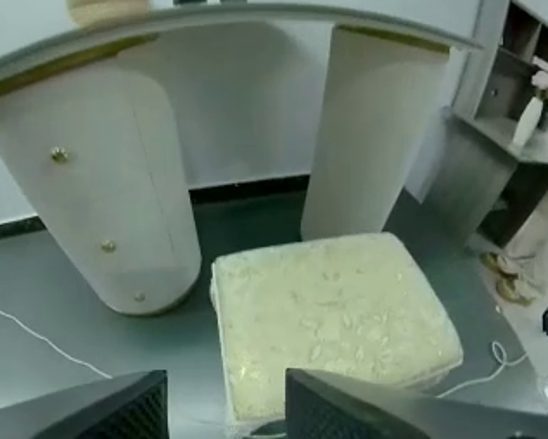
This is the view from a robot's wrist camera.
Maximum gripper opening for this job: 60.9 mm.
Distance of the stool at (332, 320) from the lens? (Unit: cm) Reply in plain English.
It's 34.4 cm away.

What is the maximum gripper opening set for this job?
The maximum gripper opening is 60.9 mm.

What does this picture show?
A pale, cushioned stool sits on a dark floor in front of a light-coloured vanity or desk with rounded pedestals, with shelving and a pair of shoes off to the right.

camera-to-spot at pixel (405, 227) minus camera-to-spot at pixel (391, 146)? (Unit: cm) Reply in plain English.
Approximately 46.2 cm.

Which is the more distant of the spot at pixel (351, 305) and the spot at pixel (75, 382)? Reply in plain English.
The spot at pixel (75, 382) is the more distant one.

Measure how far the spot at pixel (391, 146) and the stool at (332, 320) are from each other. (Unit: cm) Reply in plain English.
roughly 45.7 cm

